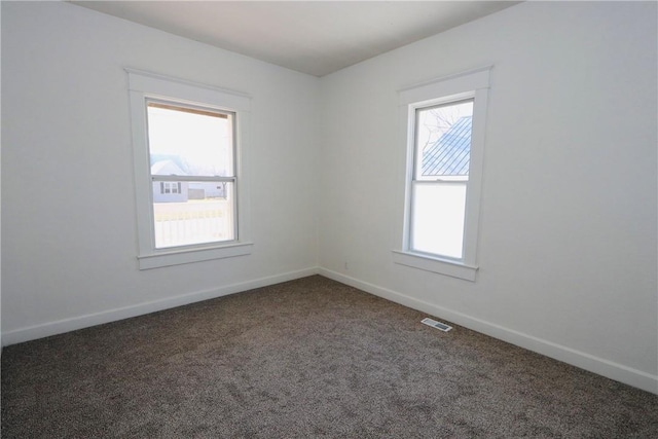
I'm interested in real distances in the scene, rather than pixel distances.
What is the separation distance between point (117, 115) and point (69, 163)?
58 centimetres

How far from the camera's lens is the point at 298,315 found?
3.19m

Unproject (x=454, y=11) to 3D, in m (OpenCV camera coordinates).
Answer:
(1.04, -1.71, 2.59)

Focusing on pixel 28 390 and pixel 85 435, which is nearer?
pixel 85 435

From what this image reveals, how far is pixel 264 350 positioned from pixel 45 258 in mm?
1980

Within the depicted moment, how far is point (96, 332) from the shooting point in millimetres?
2742

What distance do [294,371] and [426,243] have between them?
1.88m

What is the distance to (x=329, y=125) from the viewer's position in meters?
4.24

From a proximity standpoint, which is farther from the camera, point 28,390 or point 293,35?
point 293,35

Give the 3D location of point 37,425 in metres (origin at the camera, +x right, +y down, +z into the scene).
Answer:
(-1.57, 1.11, 1.70)

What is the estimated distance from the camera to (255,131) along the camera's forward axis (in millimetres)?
3785

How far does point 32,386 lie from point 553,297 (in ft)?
12.1

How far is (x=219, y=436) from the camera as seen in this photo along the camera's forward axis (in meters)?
1.65

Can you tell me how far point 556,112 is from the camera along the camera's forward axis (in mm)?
2324

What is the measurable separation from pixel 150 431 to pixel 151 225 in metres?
1.97

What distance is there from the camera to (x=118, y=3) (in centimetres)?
256

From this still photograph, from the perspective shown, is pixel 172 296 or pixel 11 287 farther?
pixel 172 296

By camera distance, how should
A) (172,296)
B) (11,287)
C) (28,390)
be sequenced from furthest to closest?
(172,296)
(11,287)
(28,390)

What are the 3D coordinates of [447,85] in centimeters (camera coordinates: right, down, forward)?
(110, -124, 293)

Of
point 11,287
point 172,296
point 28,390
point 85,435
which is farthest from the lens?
point 172,296

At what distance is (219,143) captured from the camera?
11.8 feet

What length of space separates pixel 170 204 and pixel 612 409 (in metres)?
3.85

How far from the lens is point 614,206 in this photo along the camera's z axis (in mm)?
2113
